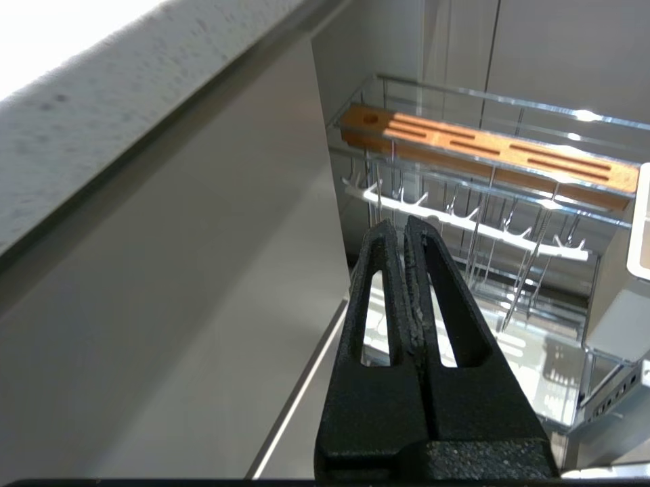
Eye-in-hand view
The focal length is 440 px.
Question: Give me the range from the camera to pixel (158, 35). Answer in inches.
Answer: About 7.3 in

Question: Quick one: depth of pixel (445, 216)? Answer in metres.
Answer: About 0.551 m

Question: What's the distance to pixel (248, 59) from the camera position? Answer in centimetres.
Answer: About 28.1 cm

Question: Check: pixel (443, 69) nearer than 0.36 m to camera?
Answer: Nope

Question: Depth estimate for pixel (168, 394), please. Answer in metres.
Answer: About 0.294 m

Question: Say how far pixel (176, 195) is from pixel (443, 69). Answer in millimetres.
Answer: About 554 mm

